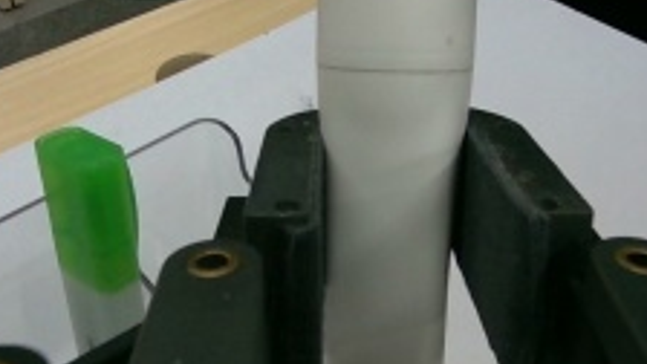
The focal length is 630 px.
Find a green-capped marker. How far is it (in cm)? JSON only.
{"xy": [88, 229], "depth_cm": 16.0}
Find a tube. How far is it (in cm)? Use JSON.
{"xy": [391, 192], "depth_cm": 8.9}
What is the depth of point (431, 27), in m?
0.08
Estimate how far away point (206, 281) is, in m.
0.07
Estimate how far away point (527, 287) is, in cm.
7.4
